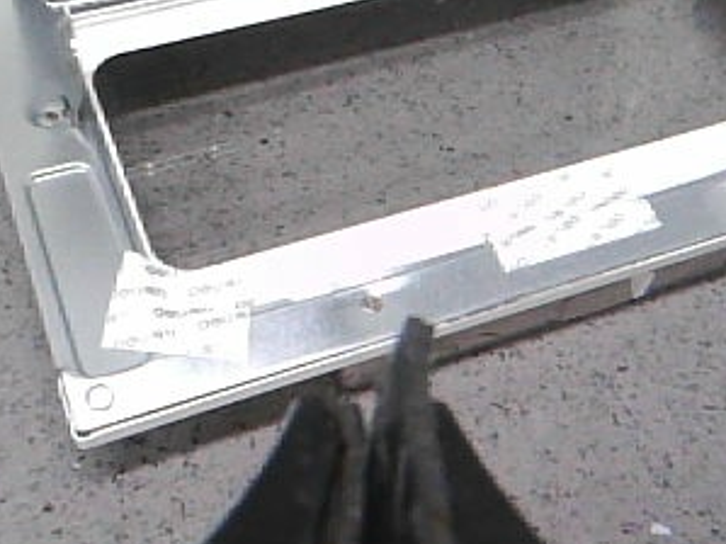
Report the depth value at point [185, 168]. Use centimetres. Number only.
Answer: 39.5
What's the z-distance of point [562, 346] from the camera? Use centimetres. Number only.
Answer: 35.8
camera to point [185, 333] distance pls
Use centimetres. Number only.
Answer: 31.3
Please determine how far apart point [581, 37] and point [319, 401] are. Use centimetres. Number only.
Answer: 34.4
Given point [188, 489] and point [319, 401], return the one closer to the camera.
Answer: point [319, 401]
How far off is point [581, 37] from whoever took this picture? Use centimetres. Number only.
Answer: 44.0
